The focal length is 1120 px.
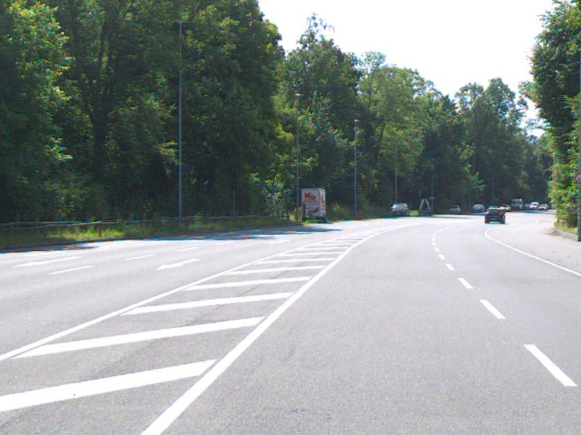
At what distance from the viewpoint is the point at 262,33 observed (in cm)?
7340

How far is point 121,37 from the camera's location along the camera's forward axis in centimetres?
6181

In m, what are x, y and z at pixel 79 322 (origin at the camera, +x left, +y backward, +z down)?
(2.57, -14.10, 1.23)

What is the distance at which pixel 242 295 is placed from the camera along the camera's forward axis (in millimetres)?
18247

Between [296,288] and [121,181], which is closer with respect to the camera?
[296,288]

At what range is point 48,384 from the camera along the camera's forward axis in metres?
9.38

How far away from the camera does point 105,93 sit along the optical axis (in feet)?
204

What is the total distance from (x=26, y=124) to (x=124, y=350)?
3443cm

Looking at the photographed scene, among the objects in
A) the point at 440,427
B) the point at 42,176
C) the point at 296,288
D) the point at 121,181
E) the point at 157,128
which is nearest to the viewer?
the point at 440,427

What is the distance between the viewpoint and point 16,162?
46641 mm

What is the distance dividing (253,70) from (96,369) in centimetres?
6451

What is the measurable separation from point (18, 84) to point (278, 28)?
34.2 metres

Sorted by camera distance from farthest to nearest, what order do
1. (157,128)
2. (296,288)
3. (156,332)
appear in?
(157,128)
(296,288)
(156,332)

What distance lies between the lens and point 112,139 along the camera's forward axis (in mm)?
61969

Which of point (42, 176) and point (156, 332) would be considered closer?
point (156, 332)

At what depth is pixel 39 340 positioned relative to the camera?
12.3 meters

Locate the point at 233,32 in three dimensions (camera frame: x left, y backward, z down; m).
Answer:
(3.65, -72.43, -11.36)

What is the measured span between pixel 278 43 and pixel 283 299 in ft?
197

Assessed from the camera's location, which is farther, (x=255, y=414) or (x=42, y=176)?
(x=42, y=176)

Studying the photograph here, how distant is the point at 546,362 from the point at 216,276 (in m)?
12.5

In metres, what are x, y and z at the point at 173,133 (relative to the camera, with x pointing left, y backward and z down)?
(6.76, -66.02, -4.67)

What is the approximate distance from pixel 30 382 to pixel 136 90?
52564 millimetres

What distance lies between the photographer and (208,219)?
204ft
